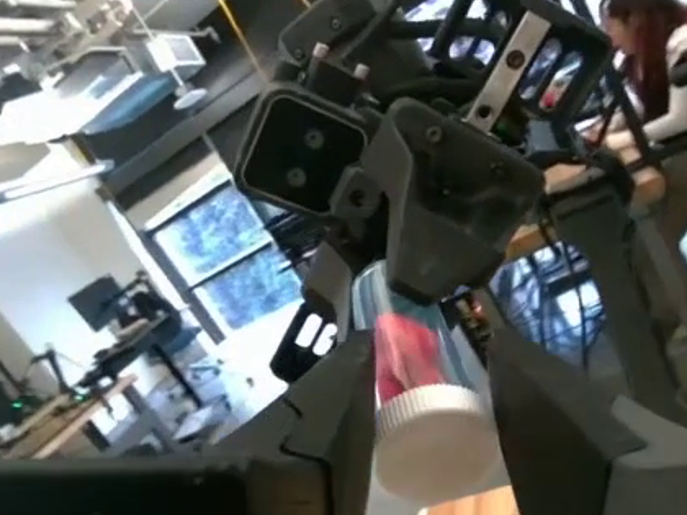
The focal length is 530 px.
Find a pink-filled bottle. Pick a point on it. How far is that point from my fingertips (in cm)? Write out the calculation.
Where the fingertips would meet: at (430, 354), depth ~ 11.0 cm
Pink-filled bottle: at (435, 453), depth ~ 10.0 cm
Ahead = object depth - fingertip depth = 10.0 - 11.0 = -1.0 cm
Right of the fingertips ~ 0.0 cm
Down from the fingertips ~ 1.7 cm
Total distance = sqrt(ahead**2 + right**2 + down**2) = sqrt((-1.0)**2 + 0.0**2 + 1.7**2) = 2.0 cm
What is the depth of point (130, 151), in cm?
483.8
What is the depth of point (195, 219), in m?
4.962
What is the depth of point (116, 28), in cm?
348.6
